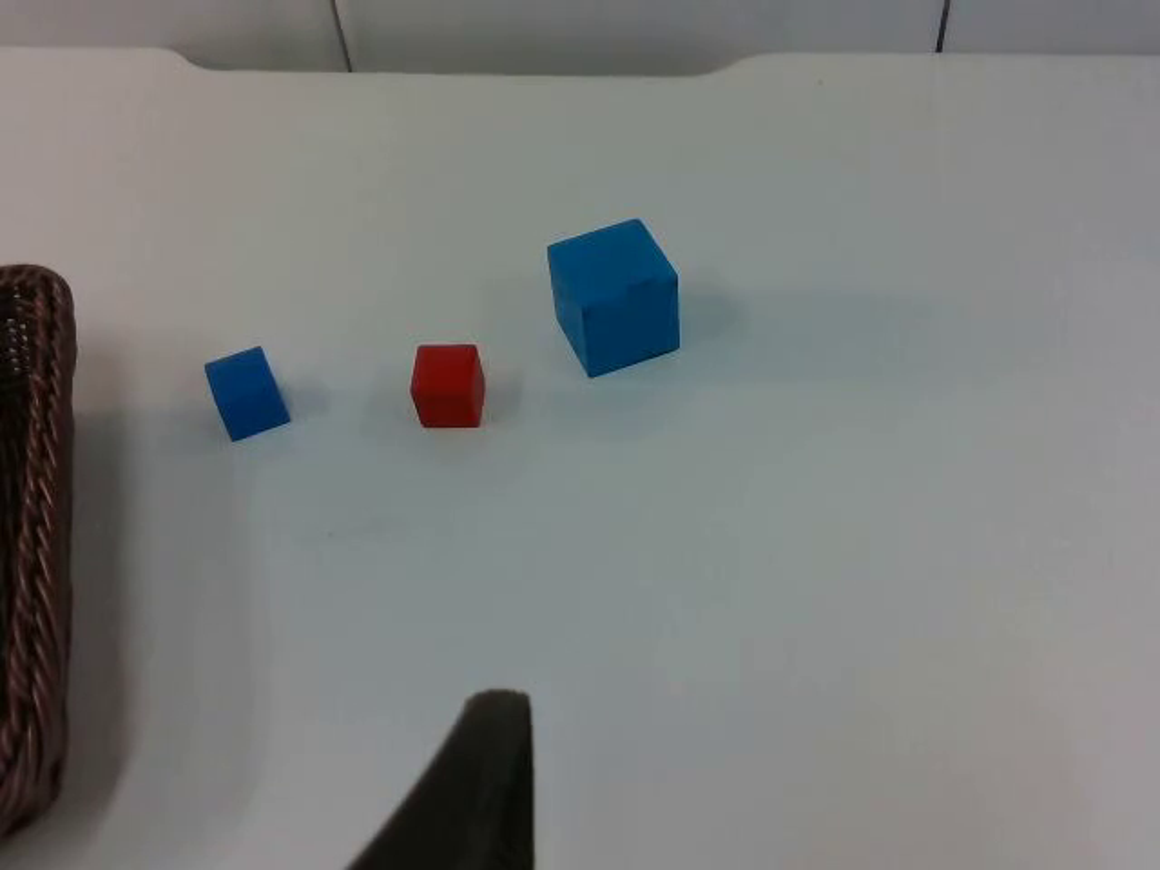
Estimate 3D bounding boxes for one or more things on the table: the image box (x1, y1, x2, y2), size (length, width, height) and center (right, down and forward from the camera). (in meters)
- blue cube: [547, 219, 680, 377], [0.052, 0.048, 0.050], [0.015, -0.063, 0.544] m
- red cube: [411, 344, 486, 428], [0.030, 0.028, 0.028], [-0.062, -0.022, 0.529] m
- blue cube: [205, 346, 290, 440], [0.029, 0.027, 0.028], [-0.160, -0.019, 0.536] m

